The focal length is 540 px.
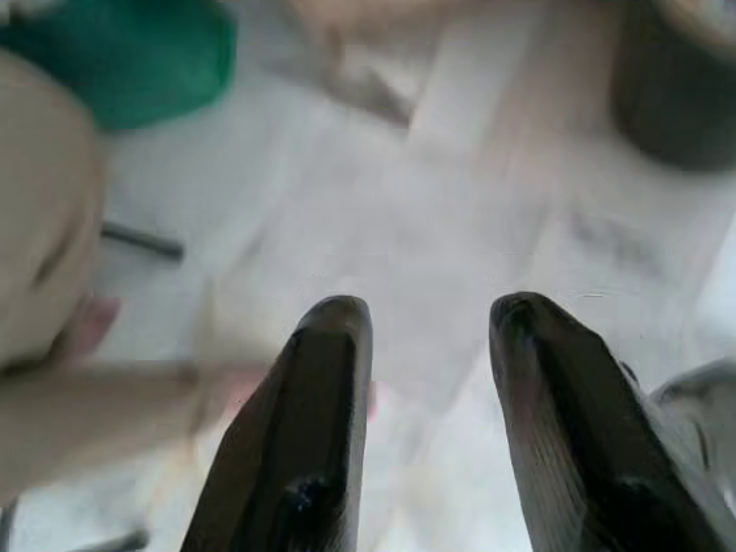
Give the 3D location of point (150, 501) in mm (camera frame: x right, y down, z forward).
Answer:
(-326, 339, 818)

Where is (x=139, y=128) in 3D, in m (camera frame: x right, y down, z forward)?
(-0.393, -0.256, 0.943)

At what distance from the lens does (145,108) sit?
894 mm

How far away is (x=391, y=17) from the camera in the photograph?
81.2cm

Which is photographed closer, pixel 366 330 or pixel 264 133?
pixel 366 330

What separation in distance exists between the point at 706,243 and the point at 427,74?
0.461 m

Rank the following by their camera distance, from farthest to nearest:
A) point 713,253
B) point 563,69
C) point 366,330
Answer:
point 563,69 → point 713,253 → point 366,330

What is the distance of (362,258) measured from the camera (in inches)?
31.00

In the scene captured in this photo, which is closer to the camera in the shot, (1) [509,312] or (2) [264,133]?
(1) [509,312]

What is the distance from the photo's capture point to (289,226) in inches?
32.71

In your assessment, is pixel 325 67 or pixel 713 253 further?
pixel 325 67

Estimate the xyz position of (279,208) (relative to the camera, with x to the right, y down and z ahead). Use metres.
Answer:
(-0.137, -0.105, 0.842)

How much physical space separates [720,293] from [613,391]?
0.685 metres

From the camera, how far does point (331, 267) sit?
2.622 feet

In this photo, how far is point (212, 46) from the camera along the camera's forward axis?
873 millimetres

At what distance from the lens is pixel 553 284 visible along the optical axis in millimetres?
688

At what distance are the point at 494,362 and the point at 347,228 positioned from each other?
0.711m

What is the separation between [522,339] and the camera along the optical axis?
0.080 m

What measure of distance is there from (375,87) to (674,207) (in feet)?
1.528

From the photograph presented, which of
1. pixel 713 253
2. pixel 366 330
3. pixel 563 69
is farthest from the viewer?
pixel 563 69

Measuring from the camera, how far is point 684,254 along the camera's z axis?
648 mm

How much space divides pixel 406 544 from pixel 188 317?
46.5 centimetres

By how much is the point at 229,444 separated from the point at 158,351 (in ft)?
2.812
